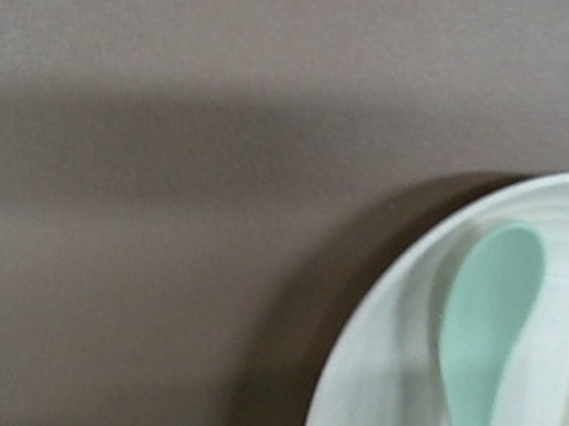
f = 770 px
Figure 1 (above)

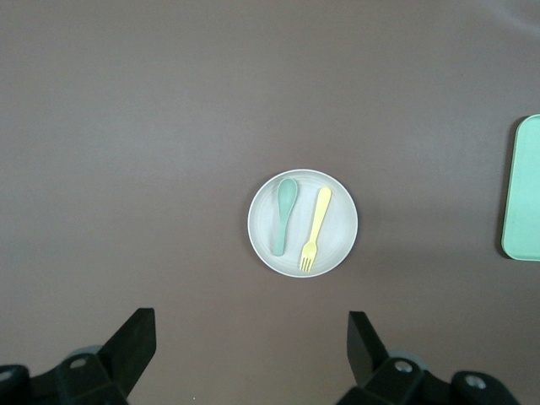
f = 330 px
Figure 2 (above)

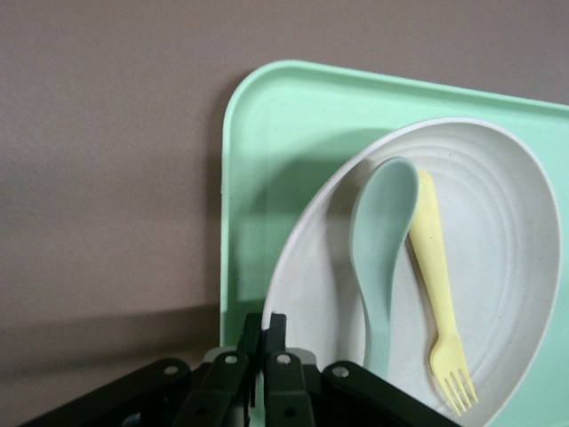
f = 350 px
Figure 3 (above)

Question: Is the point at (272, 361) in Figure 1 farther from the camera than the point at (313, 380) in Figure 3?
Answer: yes

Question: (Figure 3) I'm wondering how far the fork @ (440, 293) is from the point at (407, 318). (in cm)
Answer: 2.4 cm

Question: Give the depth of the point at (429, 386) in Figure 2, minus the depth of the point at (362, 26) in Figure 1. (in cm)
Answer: -14.1 cm

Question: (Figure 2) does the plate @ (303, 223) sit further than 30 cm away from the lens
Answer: yes

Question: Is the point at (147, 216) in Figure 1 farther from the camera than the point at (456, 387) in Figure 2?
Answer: yes

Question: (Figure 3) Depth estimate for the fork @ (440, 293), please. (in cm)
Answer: 19.6 cm

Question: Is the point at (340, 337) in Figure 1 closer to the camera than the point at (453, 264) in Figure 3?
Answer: no

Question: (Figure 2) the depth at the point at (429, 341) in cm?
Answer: 63.3 cm

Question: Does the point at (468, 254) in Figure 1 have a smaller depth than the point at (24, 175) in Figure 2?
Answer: yes

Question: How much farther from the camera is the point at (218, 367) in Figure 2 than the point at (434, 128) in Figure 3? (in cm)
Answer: 49.0 cm

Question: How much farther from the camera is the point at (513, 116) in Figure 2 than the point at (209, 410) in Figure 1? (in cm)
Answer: 34.4 cm

